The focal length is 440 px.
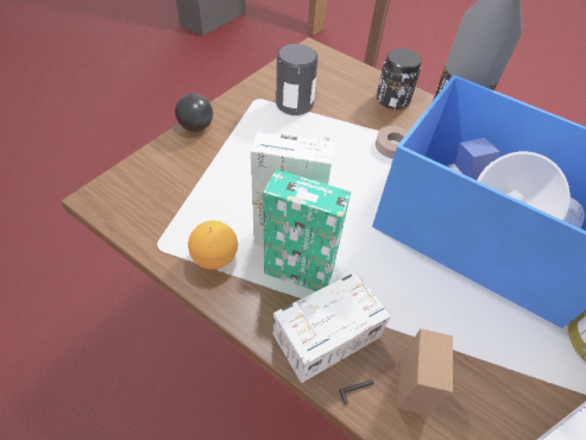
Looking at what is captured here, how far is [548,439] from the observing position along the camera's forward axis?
0.478 m

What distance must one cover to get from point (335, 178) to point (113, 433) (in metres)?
0.820

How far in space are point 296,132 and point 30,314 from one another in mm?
935

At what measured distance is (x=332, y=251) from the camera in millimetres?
535

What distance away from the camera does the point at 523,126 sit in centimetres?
65.3

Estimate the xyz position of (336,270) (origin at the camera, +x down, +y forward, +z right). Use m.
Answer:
(0.074, 0.644, 0.065)

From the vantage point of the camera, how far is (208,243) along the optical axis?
1.935ft

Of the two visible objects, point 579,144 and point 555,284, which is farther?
point 579,144

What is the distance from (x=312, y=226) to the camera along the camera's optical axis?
0.512 metres

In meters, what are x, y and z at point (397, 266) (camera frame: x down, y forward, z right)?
(0.070, 0.652, 0.156)

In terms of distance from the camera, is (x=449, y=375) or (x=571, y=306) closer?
(x=449, y=375)

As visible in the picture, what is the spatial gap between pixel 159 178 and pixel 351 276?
0.372 metres

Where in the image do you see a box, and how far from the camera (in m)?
(426, 372), 0.465 m

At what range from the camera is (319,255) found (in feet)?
1.805

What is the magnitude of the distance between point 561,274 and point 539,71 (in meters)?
1.945

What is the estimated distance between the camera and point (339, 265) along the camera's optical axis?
649mm

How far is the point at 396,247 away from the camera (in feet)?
2.210

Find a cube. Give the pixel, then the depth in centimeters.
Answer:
(476, 157), 63.1 centimeters

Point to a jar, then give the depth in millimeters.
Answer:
[398, 79], 827 millimeters

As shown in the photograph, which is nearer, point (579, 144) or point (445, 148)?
point (579, 144)
